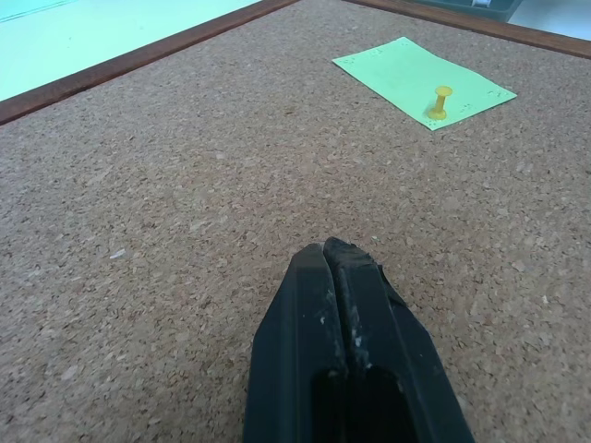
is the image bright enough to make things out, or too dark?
bright enough, evenly lit
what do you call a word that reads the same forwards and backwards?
It's called a palindrome.
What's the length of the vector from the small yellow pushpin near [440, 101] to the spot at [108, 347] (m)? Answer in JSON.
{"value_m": 0.150}
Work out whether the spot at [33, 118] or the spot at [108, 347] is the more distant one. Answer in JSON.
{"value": "spot at [33, 118]"}
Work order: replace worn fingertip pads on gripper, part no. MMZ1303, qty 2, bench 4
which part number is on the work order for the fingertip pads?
The part number is MMZ1303.
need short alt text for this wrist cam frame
A closed black gripper points across a corkboard toward a pinned green note.
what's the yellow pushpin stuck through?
the green piece of paper
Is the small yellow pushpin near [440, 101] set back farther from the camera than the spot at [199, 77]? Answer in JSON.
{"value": false}
